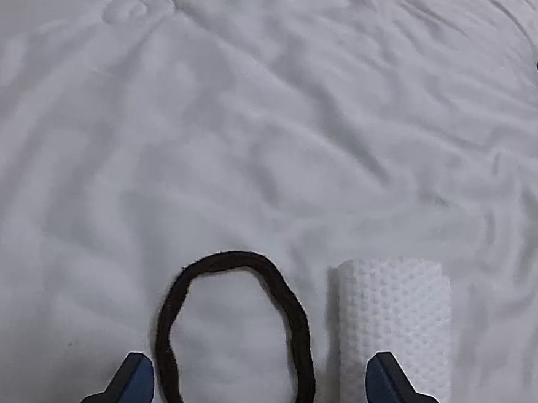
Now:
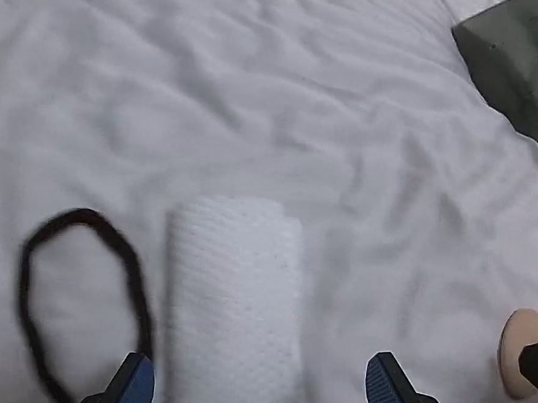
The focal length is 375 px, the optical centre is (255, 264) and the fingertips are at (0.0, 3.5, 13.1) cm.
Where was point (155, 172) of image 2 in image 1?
[314, 227]
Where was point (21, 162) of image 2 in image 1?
[164, 209]
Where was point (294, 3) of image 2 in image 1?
[409, 43]
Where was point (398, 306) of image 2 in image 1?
[523, 358]
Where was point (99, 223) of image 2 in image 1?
[267, 270]
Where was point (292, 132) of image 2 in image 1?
[434, 188]
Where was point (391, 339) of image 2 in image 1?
[517, 389]
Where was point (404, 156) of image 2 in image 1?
[523, 209]
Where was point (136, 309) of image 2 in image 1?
[296, 365]
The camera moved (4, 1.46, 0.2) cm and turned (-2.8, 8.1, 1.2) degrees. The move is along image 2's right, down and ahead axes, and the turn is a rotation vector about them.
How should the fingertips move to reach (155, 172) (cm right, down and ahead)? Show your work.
Match in image 1: (314, 227)
Lens distortion: small
Without the rotation = (314, 227) rotated by (2.8, -8.1, -1.2) degrees = (260, 208)
Disparity in x = 260 - 155 = 105 px
Pixels from centre = 260 - 255 = 5 px
Depth = (focal length × move right - pixels from centre × move ahead) / disparity = (375 × 4 - 5 × 0.2) / 105 = (1500 - 1) / 105 = 1499 / 105 = 14.3 cm
Right of the camera ≈ -4.0 cm
Down from the camera ≈ -3.7 cm
From the fingertips = (right, down, depth) - fingertips = (-4.0, -3.7, 14.3) - (0.0, 3.5, 13.1) = (-4.0, -7.2, 1.2) cm
Is that point where the fingertips would close? no
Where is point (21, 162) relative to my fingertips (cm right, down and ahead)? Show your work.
Match in image 1: (164, 209)
Lens distortion: too large to triangulate
Depth by eye ≈ 12.1 cm
Right of the camera ≈ -9.1 cm
Down from the camera ≈ -3.9 cm
From the fingertips = (right, down, depth) - fingertips = (-9.1, -3.9, 12.1) - (0.0, 3.5, 13.1) = (-9.1, -7.4, -1.0) cm
Is that point where the fingertips would close? no
